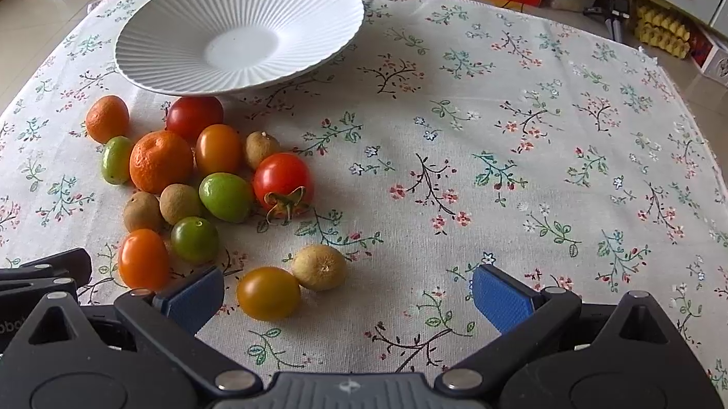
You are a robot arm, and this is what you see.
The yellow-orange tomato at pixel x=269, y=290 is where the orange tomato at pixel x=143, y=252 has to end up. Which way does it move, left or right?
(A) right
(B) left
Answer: (A)
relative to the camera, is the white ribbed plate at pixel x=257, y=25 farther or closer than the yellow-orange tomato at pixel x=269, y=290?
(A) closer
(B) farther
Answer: (B)
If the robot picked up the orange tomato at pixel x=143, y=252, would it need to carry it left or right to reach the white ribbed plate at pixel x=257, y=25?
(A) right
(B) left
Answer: (A)
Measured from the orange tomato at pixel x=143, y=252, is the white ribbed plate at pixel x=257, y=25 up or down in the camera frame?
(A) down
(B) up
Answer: (B)
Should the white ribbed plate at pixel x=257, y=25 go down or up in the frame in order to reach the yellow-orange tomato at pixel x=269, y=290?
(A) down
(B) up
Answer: (A)
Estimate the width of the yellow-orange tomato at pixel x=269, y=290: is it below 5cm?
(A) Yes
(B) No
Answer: (A)
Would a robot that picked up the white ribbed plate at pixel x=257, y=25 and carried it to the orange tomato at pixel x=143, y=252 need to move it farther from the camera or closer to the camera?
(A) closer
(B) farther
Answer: (A)
